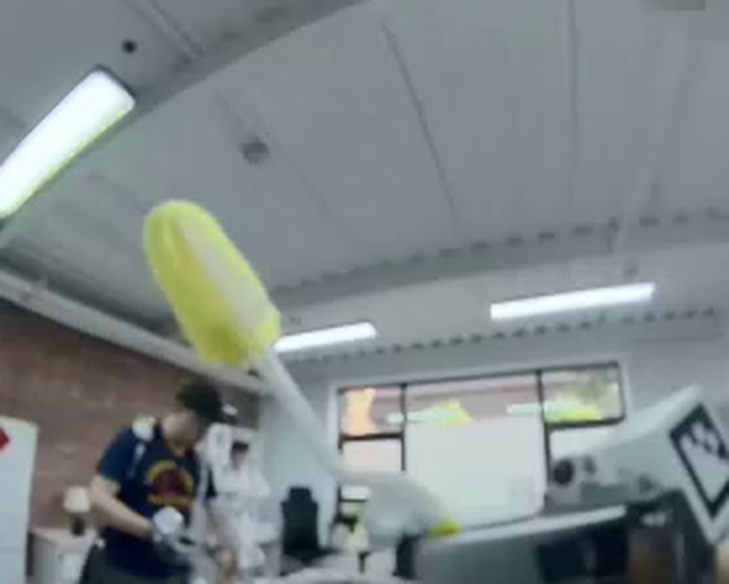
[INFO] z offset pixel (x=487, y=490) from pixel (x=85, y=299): 2.6 ft
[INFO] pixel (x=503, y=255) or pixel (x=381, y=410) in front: Pixel (x=503, y=255)
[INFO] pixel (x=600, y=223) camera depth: 8.3 ft
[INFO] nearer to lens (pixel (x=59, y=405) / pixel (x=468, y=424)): Pixel (x=59, y=405)
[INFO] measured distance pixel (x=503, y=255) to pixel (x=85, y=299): 11.5 ft
